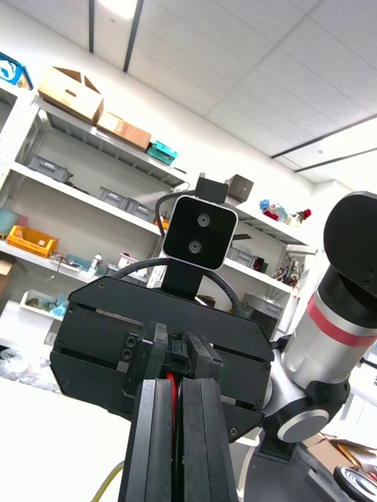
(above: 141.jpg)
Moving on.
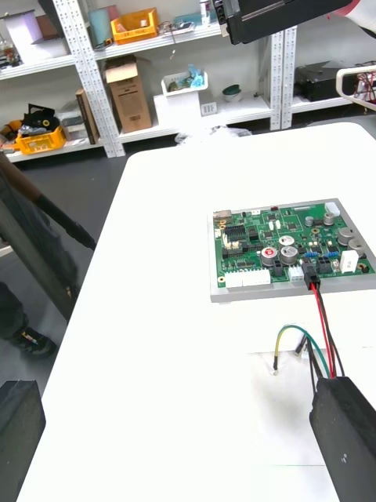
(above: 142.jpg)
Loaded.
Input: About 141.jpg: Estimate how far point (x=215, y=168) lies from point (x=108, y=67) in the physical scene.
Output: The distance of point (x=108, y=67) from point (x=215, y=168) is about 1.38 metres.
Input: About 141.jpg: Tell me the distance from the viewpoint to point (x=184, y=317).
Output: Point (x=184, y=317) has a depth from the camera of 0.18 metres.
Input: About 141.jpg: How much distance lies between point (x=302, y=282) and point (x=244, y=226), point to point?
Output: The distance of point (x=302, y=282) from point (x=244, y=226) is about 0.79 metres.
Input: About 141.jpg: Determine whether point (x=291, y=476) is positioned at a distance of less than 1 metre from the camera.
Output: No
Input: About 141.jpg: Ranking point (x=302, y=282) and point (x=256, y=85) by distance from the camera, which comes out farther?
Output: Of the two, point (x=302, y=282) and point (x=256, y=85), the farther is point (x=302, y=282).
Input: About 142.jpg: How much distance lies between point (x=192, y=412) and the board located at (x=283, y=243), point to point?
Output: Measured point to point, point (x=192, y=412) and the board located at (x=283, y=243) are 0.25 metres apart.
